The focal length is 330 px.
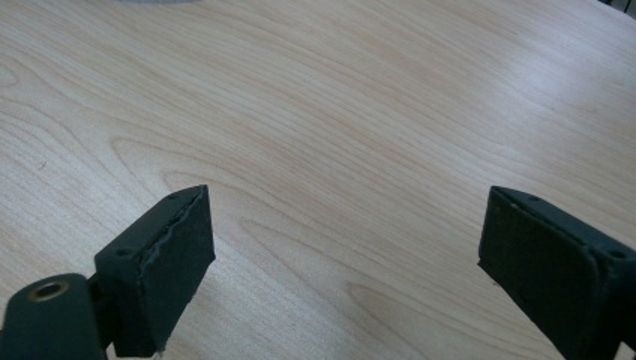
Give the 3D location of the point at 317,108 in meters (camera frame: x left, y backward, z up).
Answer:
(0.000, -0.179, 0.039)

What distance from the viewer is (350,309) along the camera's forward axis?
123 mm

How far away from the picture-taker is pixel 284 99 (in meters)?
0.18

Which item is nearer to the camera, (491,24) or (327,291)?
(327,291)

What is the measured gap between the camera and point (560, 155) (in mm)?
204

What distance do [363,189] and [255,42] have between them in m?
0.12

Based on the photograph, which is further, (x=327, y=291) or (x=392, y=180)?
(x=392, y=180)

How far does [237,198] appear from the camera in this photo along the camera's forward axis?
0.455ft

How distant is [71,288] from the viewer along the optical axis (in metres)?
0.06

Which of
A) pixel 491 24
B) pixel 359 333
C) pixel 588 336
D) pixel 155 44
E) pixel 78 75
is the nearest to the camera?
pixel 588 336

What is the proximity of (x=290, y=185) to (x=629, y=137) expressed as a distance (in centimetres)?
25.3

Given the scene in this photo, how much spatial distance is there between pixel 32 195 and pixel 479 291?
0.18 m

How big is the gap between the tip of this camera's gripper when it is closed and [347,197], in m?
0.04

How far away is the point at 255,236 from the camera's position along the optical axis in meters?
0.13

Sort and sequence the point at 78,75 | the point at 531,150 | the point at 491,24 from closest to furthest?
1. the point at 78,75
2. the point at 531,150
3. the point at 491,24

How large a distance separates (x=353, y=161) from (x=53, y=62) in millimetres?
153

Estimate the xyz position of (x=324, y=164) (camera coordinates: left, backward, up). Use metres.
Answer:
(-0.004, -0.159, 0.007)

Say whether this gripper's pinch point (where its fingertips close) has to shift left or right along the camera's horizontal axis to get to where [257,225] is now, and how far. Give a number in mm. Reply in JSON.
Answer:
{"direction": "left", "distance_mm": 33}

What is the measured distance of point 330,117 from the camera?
177 mm

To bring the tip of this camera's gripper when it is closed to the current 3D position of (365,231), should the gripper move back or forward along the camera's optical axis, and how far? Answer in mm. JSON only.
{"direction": "forward", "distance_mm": 31}

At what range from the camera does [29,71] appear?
15.0cm

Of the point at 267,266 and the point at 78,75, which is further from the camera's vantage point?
the point at 78,75

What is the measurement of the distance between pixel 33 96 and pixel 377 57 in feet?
0.61

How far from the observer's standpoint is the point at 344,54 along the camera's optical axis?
211mm

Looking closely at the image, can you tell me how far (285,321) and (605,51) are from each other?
0.38 m

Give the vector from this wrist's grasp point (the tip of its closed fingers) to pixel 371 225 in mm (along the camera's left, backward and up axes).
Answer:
(-15, -33, -14)

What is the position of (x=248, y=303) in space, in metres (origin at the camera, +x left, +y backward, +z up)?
(0.025, -0.117, -0.045)
